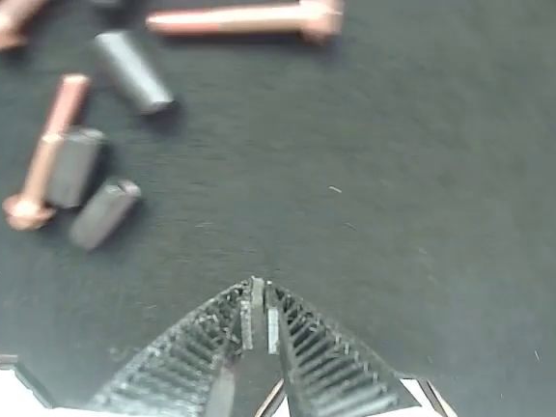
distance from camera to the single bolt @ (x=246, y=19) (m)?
~0.183 meters
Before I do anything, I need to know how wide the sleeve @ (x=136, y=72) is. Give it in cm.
~1.9 centimeters
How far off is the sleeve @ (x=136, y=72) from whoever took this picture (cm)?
~18.8 centimeters
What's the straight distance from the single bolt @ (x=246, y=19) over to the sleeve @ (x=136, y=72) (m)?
~0.052 meters
